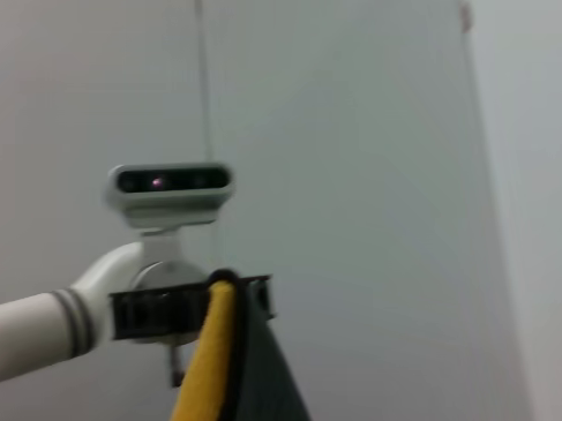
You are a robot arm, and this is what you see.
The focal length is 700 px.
[request] How much distance separates the camera from the surface at (508, 150), in centimeters? Just the number.
[reply] 91.7
[request] Distance from the surface at (508, 150) to the surface at (312, 140), in centimeters? Just the number.
[reply] 26.5
[request] So how far is the surface at (433, 84) from the surface at (217, 54), in centimeters? Just the number.
[reply] 30.6
